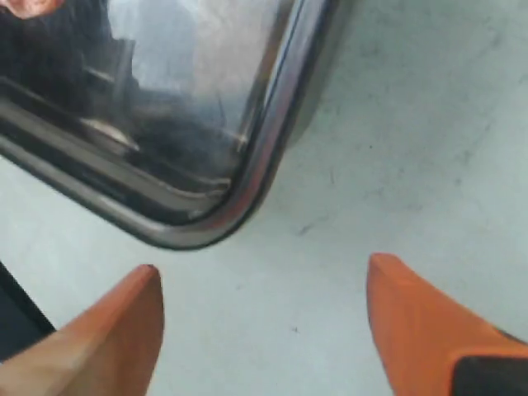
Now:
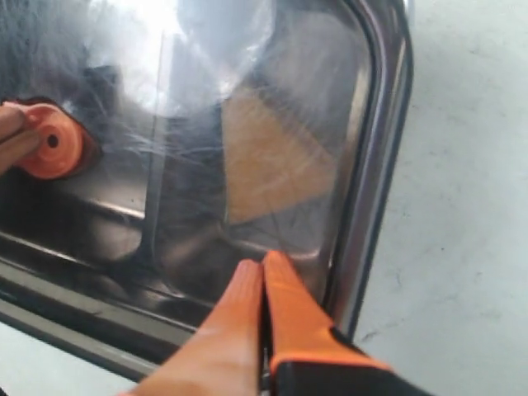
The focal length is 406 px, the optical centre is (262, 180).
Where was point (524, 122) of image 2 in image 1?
[454, 16]
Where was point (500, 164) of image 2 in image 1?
[430, 60]
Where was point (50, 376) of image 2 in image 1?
[61, 270]
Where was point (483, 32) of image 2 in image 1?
out of view
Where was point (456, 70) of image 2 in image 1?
out of view
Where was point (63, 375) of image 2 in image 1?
[70, 269]
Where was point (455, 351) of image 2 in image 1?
[386, 245]
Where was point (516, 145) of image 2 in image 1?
[446, 40]
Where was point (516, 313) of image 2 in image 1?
[441, 208]
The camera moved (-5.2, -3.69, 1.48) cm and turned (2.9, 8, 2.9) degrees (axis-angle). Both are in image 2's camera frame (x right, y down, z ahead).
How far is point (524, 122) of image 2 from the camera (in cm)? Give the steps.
In image 1: (454, 16)
Lens distortion: small
Corrected for the turn = (454, 16) rotated by (-2.9, -8, -2.9) degrees = (378, 40)
Disparity in x = 378 - 524 = -146 px
Pixels from centre = 378 - 262 = 116 px
Depth = (focal length * move right - pixels from centre * move ahead) / disparity = (406 * (-5.2) - 116 * 1.48) / (-146) = (-2111.2 - 171.68) / (-146) = -2282.88 / (-146) = 15.6 cm
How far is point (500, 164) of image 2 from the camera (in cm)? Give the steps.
In image 1: (430, 60)
Lens distortion: small
Corrected for the turn = (430, 60) rotated by (-2.9, -8, -2.9) degrees = (360, 80)
Disparity in x = 360 - 500 = -140 px
Pixels from centre = 360 - 262 = 98 px
Depth = (focal length * move right - pixels from centre * move ahead) / disparity = (406 * (-5.2) - 98 * 1.48) / (-140) = (-2111.2 - 145.04) / (-140) = -2256.24 / (-140) = 16.1 cm
